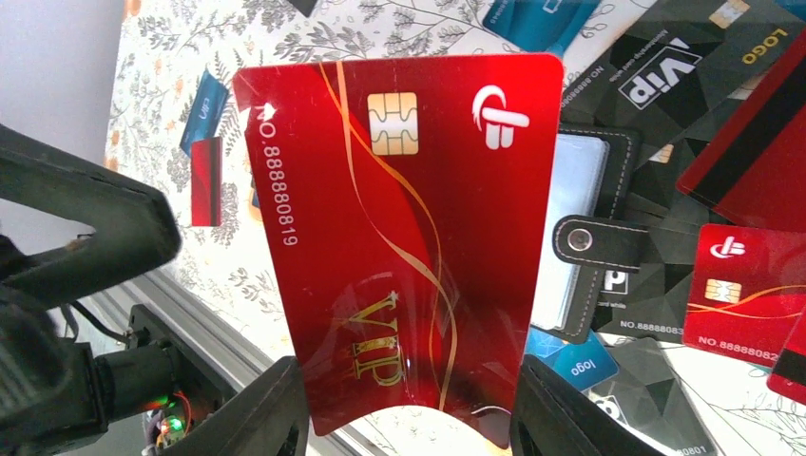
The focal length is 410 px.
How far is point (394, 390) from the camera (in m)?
0.096
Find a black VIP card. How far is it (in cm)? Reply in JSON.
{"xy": [642, 398], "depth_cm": 18.5}
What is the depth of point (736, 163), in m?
0.166
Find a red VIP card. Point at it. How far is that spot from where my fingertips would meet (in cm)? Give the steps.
Where the fingertips would meet: pixel (413, 376), depth ≈ 9.5 cm
Red VIP card: pixel (401, 146), depth ≈ 7.0 cm
Forward = object depth - fingertip depth = 7.0 - 9.5 = -2.5 cm
Right of the fingertips ≈ -0.2 cm
Down from the fingertips ≈ -4.9 cm
Total distance = sqrt(forward^2 + right^2 + down^2) = sqrt((-2.5)^2 + (-0.2)^2 + (-4.9)^2) = 5.5 cm
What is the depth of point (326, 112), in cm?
6.9
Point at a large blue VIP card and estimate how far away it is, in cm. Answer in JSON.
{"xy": [583, 363], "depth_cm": 19.9}
